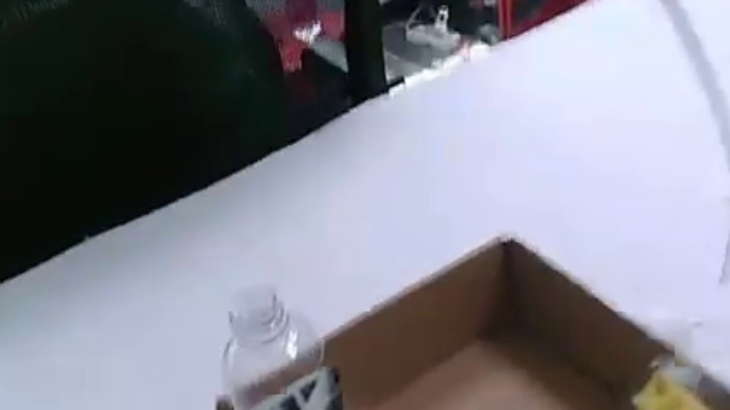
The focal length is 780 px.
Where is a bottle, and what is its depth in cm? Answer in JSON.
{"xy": [272, 339], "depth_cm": 28.8}
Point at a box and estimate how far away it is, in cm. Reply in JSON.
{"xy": [492, 383], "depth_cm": 37.9}
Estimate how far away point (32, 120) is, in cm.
66.0
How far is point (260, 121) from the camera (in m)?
0.782
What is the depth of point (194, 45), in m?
0.703
